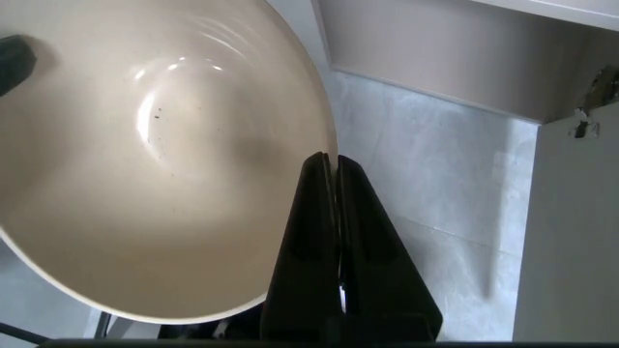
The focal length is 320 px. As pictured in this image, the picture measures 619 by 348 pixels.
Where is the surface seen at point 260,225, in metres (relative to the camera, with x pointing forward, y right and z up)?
(0.178, -0.027, -0.029)

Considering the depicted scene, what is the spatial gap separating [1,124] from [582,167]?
61.5 centimetres

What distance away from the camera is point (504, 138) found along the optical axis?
67.8cm

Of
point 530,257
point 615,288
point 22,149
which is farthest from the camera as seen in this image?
point 530,257

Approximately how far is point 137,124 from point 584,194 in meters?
0.551

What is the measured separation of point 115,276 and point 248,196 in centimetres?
7.9

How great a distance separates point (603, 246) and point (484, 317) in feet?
1.140

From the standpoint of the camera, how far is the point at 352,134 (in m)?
0.726

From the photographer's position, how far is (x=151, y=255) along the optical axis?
6.88 inches

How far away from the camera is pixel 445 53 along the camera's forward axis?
0.576 m

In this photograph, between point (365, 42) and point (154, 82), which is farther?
point (365, 42)

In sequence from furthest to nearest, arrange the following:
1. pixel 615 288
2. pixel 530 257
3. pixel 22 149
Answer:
1. pixel 530 257
2. pixel 615 288
3. pixel 22 149

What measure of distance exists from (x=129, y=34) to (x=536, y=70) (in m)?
0.635

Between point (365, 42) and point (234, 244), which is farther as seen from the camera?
point (365, 42)

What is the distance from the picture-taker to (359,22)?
23.56 inches

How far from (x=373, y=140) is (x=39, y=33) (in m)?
0.637

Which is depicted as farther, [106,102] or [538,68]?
[538,68]

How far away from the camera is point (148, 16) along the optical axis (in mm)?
155

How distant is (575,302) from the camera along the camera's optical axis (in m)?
0.428

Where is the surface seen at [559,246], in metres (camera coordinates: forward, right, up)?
(0.472, 0.381, -0.112)

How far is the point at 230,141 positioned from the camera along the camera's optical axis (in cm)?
18.9

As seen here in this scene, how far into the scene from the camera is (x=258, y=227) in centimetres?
17.8

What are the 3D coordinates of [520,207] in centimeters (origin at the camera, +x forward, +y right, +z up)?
(66.4, 45.2, -7.2)
